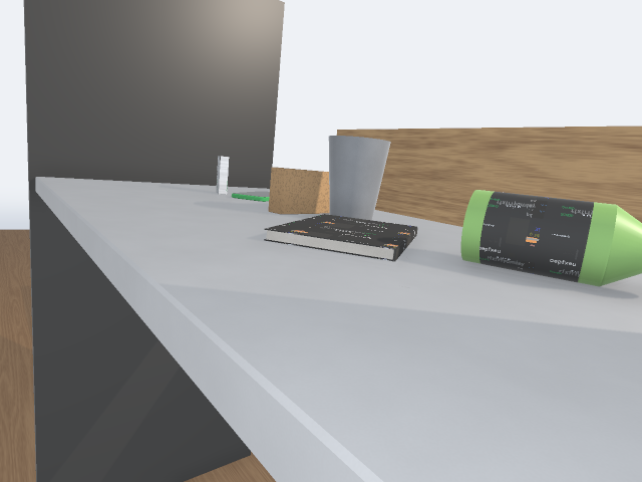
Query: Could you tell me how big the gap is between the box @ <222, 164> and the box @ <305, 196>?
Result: 8.4 in
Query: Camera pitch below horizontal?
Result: 10 deg
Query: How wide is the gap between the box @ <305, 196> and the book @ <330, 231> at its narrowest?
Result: 2.7 in
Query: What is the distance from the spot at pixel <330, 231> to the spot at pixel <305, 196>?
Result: 8.5 in
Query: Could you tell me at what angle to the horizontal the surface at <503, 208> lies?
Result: 51 deg
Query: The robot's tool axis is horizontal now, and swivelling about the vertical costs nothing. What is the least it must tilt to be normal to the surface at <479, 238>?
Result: 12 deg
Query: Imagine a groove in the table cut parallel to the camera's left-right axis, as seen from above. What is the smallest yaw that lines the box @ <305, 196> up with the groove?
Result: 47 deg
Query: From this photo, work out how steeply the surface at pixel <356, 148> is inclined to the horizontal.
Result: 84 deg
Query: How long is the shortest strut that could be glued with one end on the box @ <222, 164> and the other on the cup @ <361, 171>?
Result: 10.7 in
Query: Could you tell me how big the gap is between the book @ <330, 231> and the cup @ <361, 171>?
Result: 0.8 in
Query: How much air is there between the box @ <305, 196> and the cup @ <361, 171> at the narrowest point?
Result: 1.3 in
